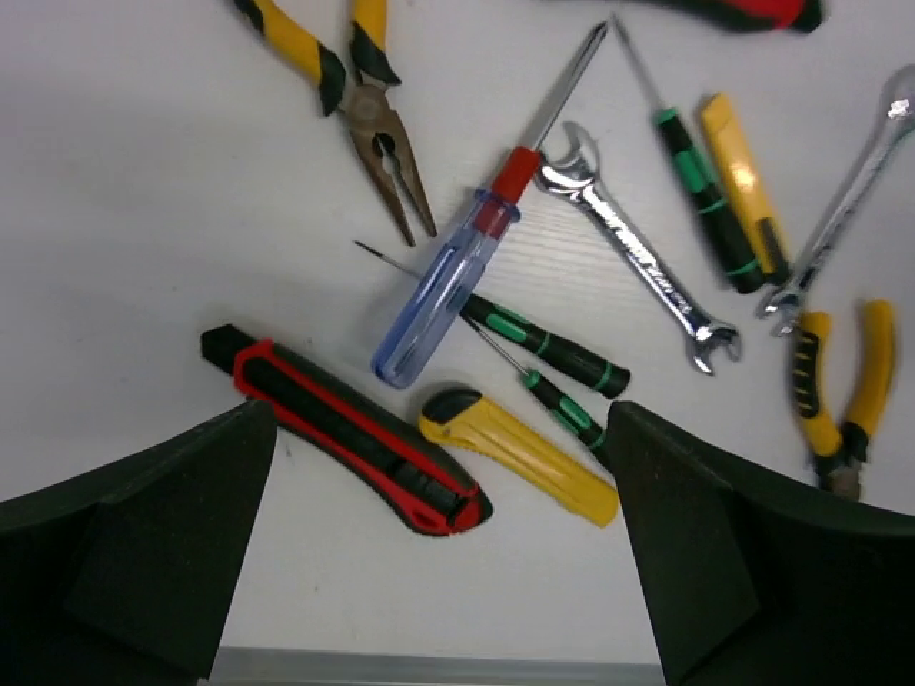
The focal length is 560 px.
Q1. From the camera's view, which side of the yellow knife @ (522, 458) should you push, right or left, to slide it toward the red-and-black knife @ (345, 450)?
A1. right

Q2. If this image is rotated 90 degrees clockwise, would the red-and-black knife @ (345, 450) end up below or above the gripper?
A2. above

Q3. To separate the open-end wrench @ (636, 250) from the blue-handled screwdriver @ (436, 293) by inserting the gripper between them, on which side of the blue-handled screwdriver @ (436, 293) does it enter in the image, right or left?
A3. right

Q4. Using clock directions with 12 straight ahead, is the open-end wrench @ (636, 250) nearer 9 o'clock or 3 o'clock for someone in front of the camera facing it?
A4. 9 o'clock

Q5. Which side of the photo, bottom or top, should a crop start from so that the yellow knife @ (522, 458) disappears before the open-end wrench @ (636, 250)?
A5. bottom

